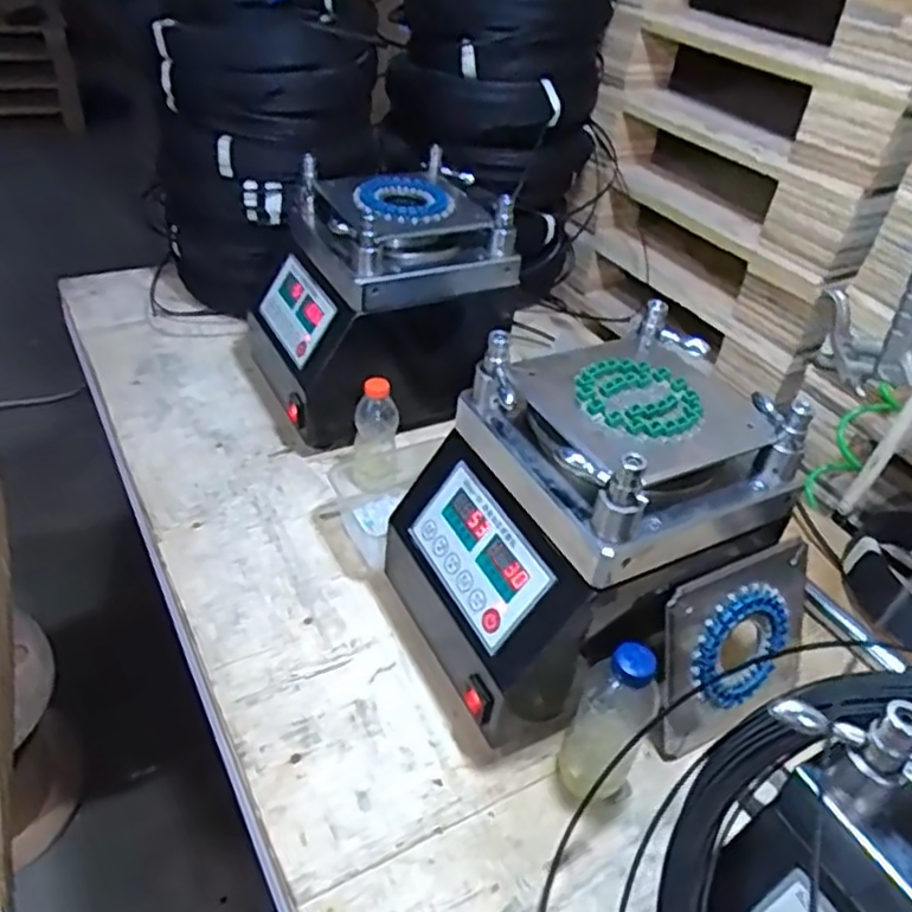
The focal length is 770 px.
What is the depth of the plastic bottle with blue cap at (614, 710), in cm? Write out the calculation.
Edges: (645, 645), (576, 799)
Real span ≈ 13.4 cm
Span in the image = √((645 − 576)² + (799 − 645)²) = 169 px
Depth = focal length × real span / span in the image = 770 × 13.4 / 169 = 61.1 cm
